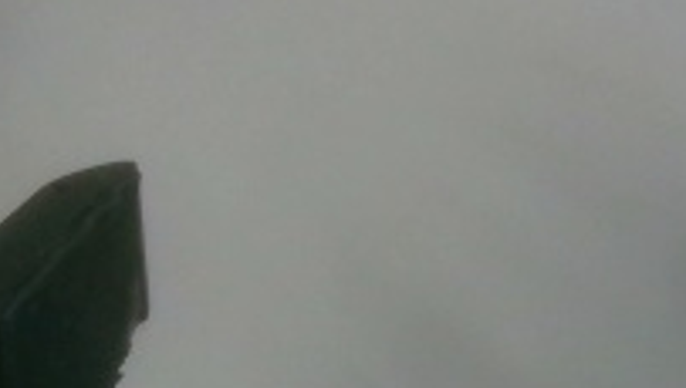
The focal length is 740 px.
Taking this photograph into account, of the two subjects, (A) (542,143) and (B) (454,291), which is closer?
(B) (454,291)

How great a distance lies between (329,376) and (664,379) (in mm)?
82

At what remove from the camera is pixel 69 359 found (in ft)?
0.248

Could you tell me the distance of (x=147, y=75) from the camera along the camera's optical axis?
0.866 feet

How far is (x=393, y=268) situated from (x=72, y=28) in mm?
166

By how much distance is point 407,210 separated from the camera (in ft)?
0.713

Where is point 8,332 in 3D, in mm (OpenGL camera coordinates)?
(-29, -12, -65)

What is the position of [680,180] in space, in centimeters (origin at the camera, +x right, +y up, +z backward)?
(9.9, 0.4, -21.3)

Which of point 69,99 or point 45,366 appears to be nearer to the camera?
point 45,366

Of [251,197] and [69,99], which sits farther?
[69,99]

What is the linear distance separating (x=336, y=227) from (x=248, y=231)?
0.026m

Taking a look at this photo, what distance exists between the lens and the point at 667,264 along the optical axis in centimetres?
19.8

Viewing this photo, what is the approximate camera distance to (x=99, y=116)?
25.4 centimetres

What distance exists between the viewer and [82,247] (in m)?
0.078

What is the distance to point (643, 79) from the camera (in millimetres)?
238

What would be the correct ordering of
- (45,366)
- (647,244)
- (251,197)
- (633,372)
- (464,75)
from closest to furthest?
(45,366) → (633,372) → (647,244) → (251,197) → (464,75)

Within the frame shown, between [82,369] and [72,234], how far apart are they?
14mm

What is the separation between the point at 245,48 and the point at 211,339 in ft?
0.373

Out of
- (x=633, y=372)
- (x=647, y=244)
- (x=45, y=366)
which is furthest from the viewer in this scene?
(x=647, y=244)

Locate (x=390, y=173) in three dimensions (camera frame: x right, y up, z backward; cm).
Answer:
(1.5, 0.6, -22.6)

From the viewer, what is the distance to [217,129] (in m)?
0.244

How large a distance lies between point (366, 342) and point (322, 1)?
0.464 ft

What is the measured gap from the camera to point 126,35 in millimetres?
279
